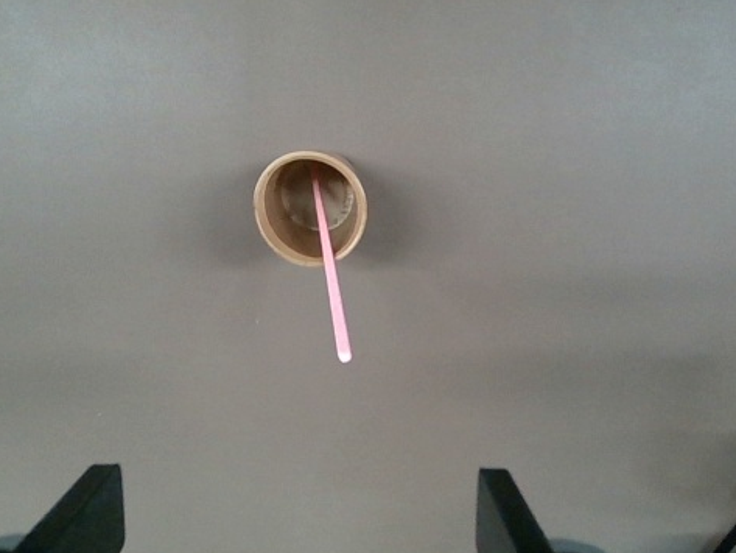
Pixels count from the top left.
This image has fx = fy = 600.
please estimate depth for the point at (x=262, y=203)
Report lengths in inches. Digits only.
Answer:
16.7
the depth at the point at (x=199, y=31), in inches? Digits only.
Answer:
20.1
Would you say the point at (x=81, y=527) sits under 9.7 in away from the camera? (Y/N)
Answer:
Y
How far back is the point at (x=157, y=541) relative to the point at (x=546, y=38), as seen by the camera, in inches? Digits only.
Answer:
4.0
I need the actual distance from the point at (x=81, y=527) to the point at (x=153, y=418), not the on-screen one. Report lengths in inches. Digits only.
Answer:
19.6
How much distance separates the camera from the point at (x=153, y=418), in inches? Digits only.
Answer:
23.2
How long would a straight line from the point at (x=262, y=203) to the point at (x=157, y=541) be, in inches? Digits only.
Answer:
16.0
So how far away from us is the point at (x=402, y=530) in this picture, in inches? Digits only.
Answer:
24.5
